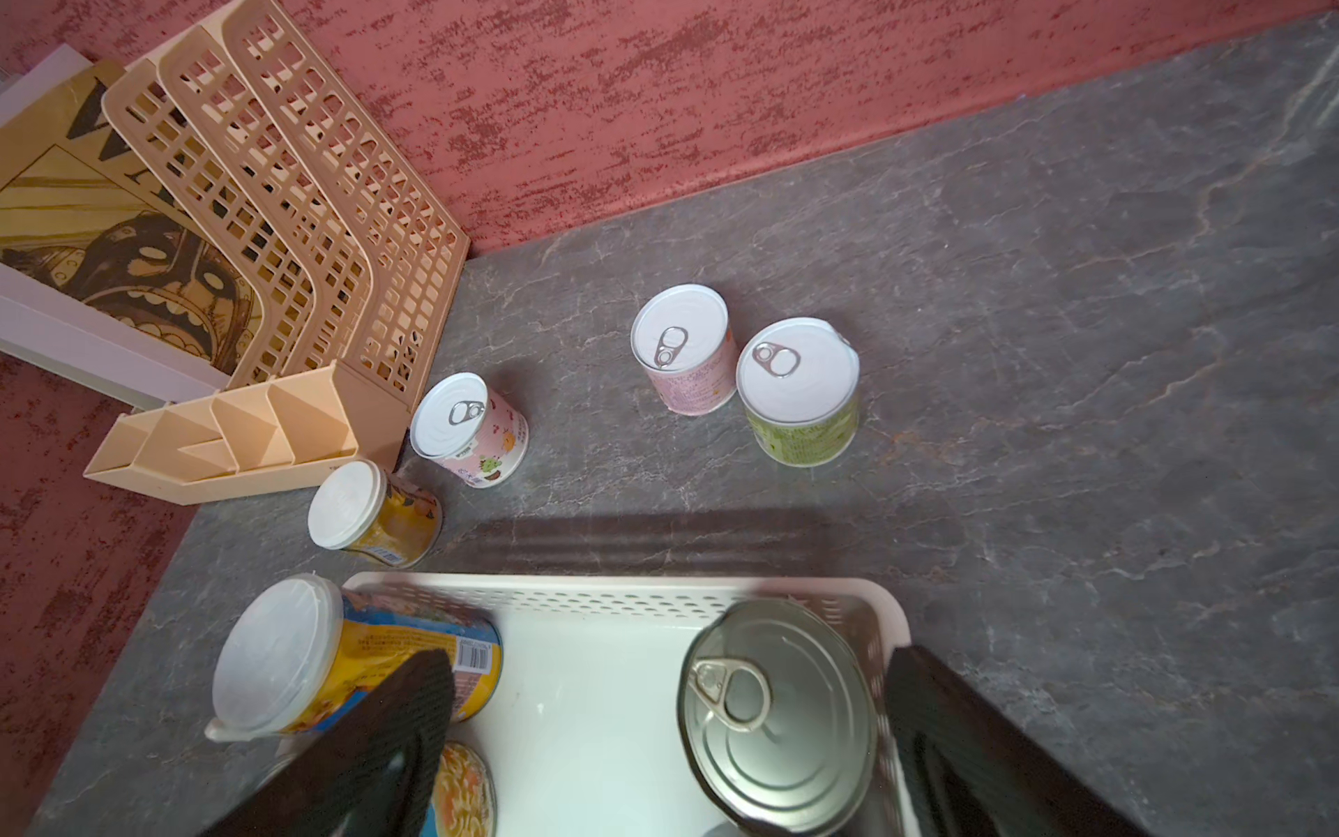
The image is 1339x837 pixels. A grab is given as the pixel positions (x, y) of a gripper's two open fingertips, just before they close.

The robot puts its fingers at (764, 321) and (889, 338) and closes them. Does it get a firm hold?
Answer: No

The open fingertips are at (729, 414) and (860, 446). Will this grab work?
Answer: Yes

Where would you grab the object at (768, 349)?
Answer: [[734, 409], [869, 384]]

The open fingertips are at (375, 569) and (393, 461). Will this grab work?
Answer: Yes

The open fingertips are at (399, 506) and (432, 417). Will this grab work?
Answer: No

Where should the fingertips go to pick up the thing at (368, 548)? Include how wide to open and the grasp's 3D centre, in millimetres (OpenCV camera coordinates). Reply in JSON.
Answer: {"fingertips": [[342, 570], [402, 463]], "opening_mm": 87, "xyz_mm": [-237, 80, 387]}

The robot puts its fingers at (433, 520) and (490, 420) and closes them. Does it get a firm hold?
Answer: No

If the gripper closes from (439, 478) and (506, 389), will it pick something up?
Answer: Yes

